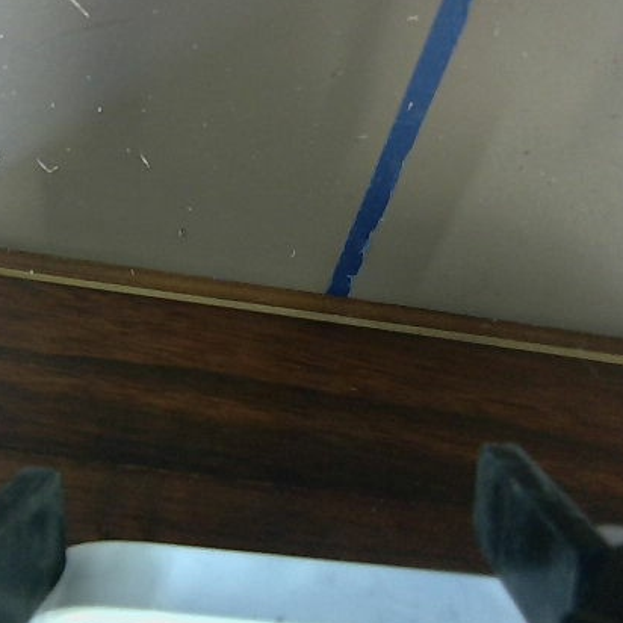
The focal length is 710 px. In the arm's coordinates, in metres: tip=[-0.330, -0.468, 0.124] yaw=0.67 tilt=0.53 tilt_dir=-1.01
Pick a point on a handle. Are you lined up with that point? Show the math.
Handle: pixel (277, 599)
Where the gripper would land: (271, 147)
Gap right in the picture ≈ 0.004 m
Gap up in the picture ≈ -0.008 m
Picture right, in the arm's axes = (cos(yaw), sin(yaw)) = (cos(0.67), sin(0.67)) = (0.784, 0.621)
Picture up, in the arm's axes = (-sin(yaw), cos(yaw)) = (-0.621, 0.784)
Move = gap right * picture right + gap up * picture up = 0.004 * (0.784, 0.621) + (-0.008) * (-0.621, 0.784) = (0.008, -0.004) m
New position = tip + move = (-0.330, -0.468) + (0.008, -0.004) = (-0.322, -0.472) m
Length of the move = sqrt(0.008^2 + (-0.004)^2) = 0.009 m
Lined up (within 0.02 m)? 0.009 < 0.02, so yes
